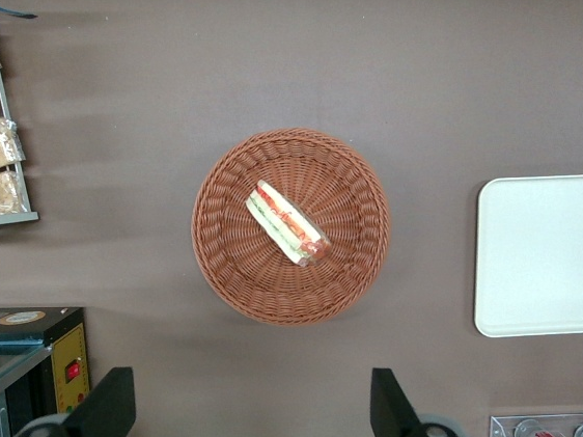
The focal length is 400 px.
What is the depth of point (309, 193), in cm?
60.3
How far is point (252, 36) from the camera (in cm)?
57.9
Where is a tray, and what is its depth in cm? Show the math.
Pixel: (545, 228)
Edges: (544, 176), (544, 333)
Size in the image = 333 - 176 = 157 px
Real size ≈ 25.4 cm
Depth = focal length × real size / size in the image = 400 × 25.4 / 157 = 64.7 cm
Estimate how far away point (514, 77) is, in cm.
59.4
